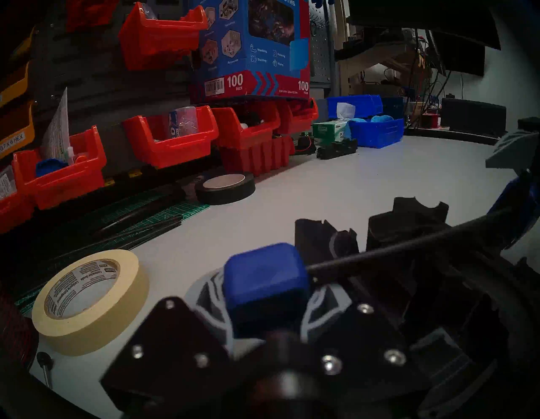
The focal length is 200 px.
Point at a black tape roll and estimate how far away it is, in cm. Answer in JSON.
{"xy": [235, 187], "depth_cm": 33.7}
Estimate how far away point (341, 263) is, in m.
0.083
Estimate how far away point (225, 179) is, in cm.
38.5
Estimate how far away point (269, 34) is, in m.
0.291
